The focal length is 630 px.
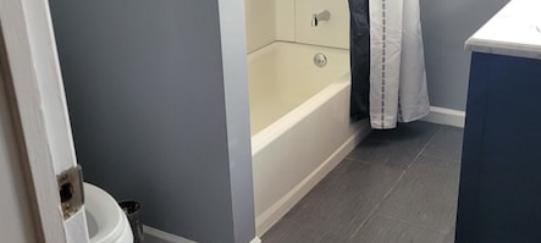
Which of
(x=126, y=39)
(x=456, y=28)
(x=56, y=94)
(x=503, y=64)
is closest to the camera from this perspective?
(x=56, y=94)

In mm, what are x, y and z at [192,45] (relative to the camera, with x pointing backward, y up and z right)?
(-1837, 220, -226)

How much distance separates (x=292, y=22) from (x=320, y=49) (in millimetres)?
213

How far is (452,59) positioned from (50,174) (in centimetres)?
265

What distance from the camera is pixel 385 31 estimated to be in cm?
270

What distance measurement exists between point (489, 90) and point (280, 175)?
0.95 metres

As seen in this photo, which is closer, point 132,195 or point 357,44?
point 132,195

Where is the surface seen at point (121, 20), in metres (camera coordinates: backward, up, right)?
(-1.94, 0.31, -0.46)

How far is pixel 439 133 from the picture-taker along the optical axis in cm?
308

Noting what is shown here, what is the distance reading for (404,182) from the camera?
8.64 feet

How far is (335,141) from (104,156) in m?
1.03

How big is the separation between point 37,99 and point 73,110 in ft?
5.35

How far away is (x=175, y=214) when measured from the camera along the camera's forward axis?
7.05 ft

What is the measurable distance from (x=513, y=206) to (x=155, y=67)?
113cm

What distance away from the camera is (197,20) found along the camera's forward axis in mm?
1792

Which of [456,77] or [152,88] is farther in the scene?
[456,77]

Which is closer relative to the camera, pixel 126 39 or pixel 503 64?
pixel 503 64

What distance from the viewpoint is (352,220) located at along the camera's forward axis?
2.38 m

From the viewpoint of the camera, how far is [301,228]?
2.35 meters

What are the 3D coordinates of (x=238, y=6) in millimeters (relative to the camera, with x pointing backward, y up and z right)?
(-1812, 331, -91)

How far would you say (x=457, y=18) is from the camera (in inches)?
117

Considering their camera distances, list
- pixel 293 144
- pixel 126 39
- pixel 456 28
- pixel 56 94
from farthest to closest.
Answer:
pixel 456 28 → pixel 293 144 → pixel 126 39 → pixel 56 94

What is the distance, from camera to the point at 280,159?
2357 mm
